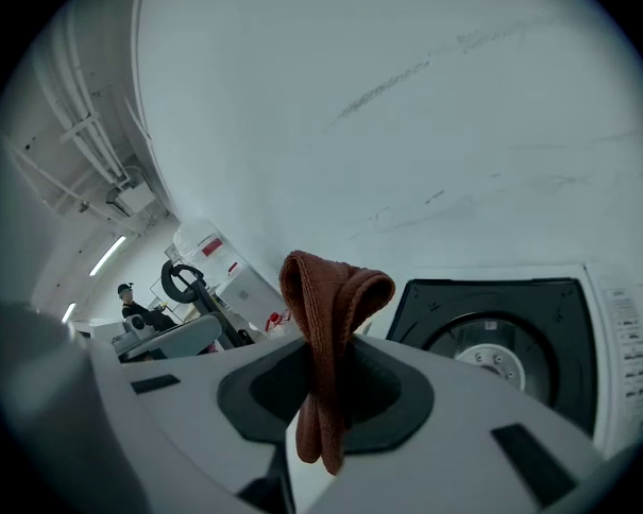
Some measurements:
the spot at (357, 340) depth from viewpoint - 8.5 cm
the spot at (199, 159) distance to camera - 43.6 cm
the spot at (333, 382) vs the spot at (337, 203) nearer - the spot at (333, 382)
